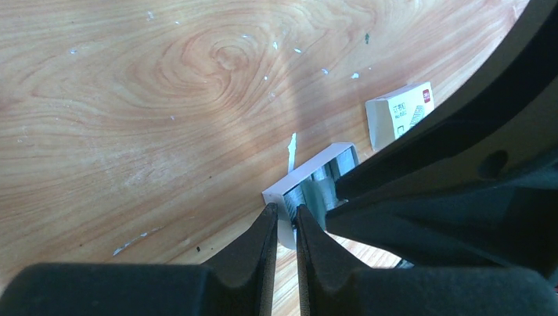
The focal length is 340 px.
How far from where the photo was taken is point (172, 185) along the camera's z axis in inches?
4.95

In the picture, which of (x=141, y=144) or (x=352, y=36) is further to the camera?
(x=352, y=36)

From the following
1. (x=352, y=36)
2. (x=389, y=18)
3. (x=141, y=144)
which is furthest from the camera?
(x=389, y=18)

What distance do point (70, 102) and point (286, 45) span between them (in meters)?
0.094

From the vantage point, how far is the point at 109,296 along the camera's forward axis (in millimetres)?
32

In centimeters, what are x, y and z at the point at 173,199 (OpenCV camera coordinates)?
(-3.9, 1.5, 12.6)

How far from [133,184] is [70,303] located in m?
0.090

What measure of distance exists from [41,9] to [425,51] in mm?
235

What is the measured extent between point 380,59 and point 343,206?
11.5 centimetres

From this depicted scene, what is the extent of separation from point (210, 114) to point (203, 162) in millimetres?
19

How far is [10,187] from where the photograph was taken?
95 mm

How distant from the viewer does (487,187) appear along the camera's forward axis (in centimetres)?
8.8

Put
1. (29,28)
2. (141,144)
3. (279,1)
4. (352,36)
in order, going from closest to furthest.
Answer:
(29,28), (141,144), (279,1), (352,36)

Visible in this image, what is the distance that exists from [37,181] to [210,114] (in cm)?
6.1

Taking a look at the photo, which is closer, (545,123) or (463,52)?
(545,123)

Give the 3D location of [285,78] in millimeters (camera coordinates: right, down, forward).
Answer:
(3, -37, 160)

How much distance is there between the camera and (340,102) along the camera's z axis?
0.187 meters

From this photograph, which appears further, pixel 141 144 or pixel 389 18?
pixel 389 18

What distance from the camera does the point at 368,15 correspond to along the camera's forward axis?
200mm

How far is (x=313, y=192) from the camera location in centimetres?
15.6

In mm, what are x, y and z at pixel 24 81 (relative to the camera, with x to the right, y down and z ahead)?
(-71, -21, 96)

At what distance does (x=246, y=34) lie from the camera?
14.4 centimetres

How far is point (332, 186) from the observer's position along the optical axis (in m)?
0.164
